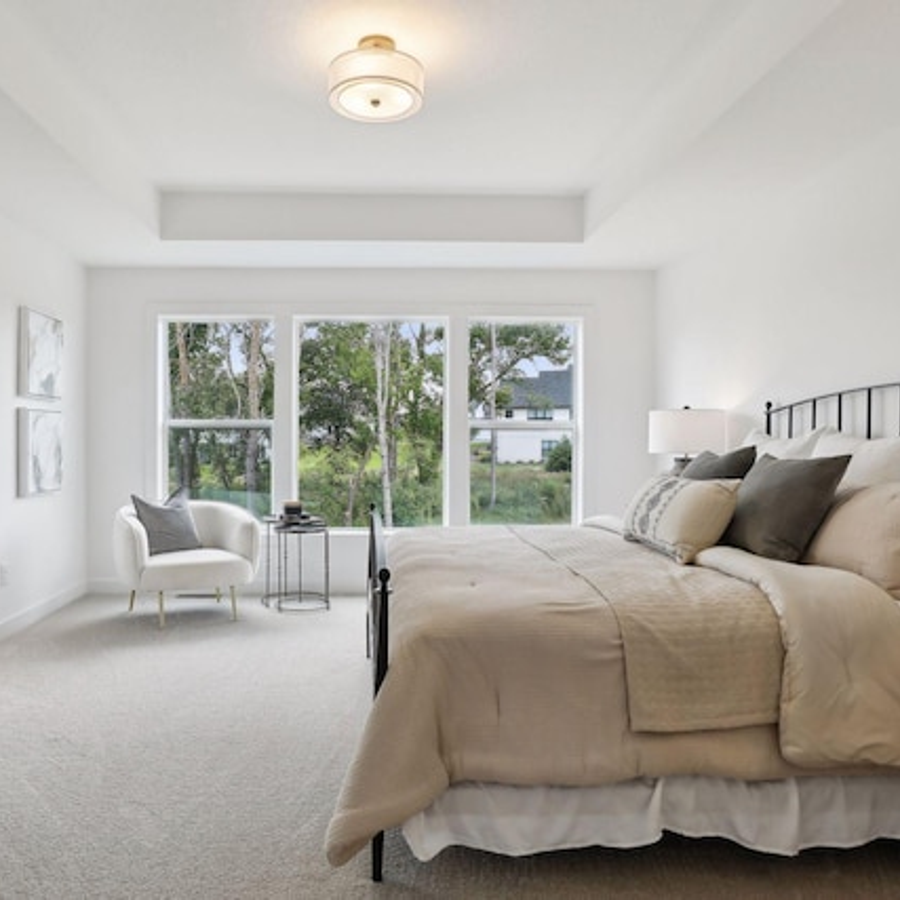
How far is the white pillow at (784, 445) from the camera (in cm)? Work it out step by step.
Edge pixels: (743, 444), (817, 441)
Actual size: about 30.1 cm
Size in pixels = sqrt((817 - 743)^2 + (444 - 441)^2) = 74 px
Focal length: about 770 px
Depth = focal length * actual size / size in pixels = 770 * 30.1 / 74 = 313.2 cm
